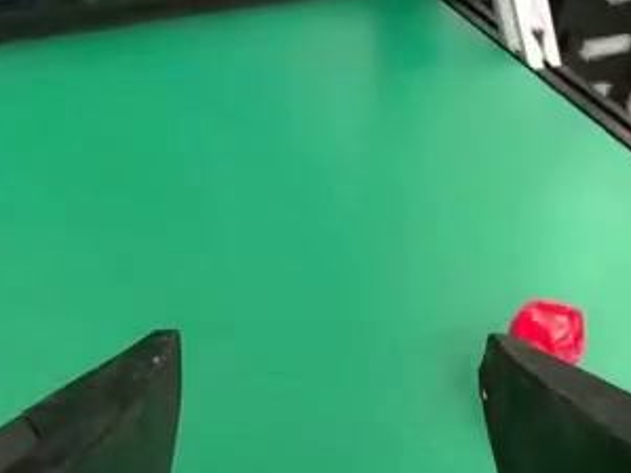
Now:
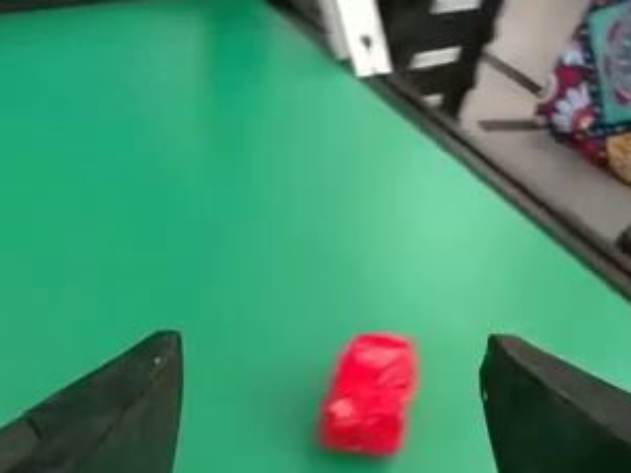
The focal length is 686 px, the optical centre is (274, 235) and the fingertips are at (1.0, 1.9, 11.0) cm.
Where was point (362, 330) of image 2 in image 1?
[529, 299]
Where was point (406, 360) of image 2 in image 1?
[574, 324]
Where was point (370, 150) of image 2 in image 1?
[537, 140]
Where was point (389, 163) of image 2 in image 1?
[556, 153]
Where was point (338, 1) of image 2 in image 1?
out of view
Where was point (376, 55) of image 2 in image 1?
[547, 47]
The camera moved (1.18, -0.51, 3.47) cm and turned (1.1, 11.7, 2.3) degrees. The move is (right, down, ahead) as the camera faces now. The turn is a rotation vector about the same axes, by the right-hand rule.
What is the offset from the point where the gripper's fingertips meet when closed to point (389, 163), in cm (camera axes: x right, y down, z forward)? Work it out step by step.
Same point in image 1: (556, 153)
Lens distortion: small, but there's too little parallax to triangulate reliably
Depth ~ 29.4 cm
Right of the camera = (x - centre x) * depth / focal length = (389 - 274) * 29.4 / 686 = 4.9 cm
Down from the camera = (y - centre y) * depth / focal length = (163 - 235) * 29.4 / 686 = -3.1 cm
From the fingertips = (right, down, depth) - fingertips = (4.9, -3.1, 29.4) - (1.0, 1.9, 11.0) = (3.9, -5.0, 18.4) cm
If I closed now, would that point be between the fingertips? no
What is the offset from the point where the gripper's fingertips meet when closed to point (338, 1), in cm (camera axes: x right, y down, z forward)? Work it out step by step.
Same point in image 1: out of view, so can't triangulate
Depth ~ 34.1 cm
Right of the camera = (x - centre x) * depth / focal length = (338 - 274) * 34.1 / 686 = 3.2 cm
Down from the camera = (y - centre y) * depth / focal length = (1 - 235) * 34.1 / 686 = -11.6 cm
From the fingertips = (right, down, depth) - fingertips = (3.2, -11.6, 34.1) - (1.0, 1.9, 11.0) = (2.2, -13.5, 23.1) cm
If I closed now, would that point be between the fingertips? no
